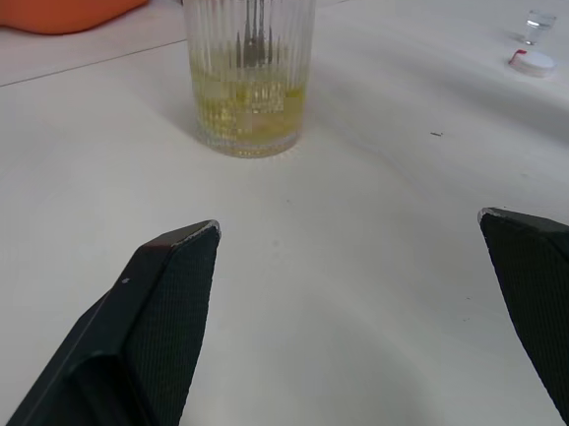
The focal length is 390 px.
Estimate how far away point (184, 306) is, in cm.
7.6
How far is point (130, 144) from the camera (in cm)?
23.4
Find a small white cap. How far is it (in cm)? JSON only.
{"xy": [530, 63], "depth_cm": 36.1}
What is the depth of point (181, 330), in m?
0.07
